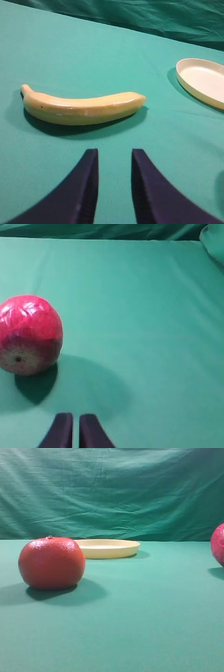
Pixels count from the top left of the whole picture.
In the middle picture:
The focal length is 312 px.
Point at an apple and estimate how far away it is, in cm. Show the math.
Position in the image: (26, 334)
Edge pixels: (26, 295), (26, 375)
Apparent size = 375 - 295 = 80 px
True size ≈ 8.1 cm
Distance = focal length * true size / apparent size = 312 * 8.1 / 80 = 31.6 cm
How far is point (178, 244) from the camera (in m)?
0.650
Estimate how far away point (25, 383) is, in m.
0.334
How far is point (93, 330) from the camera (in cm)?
41.0
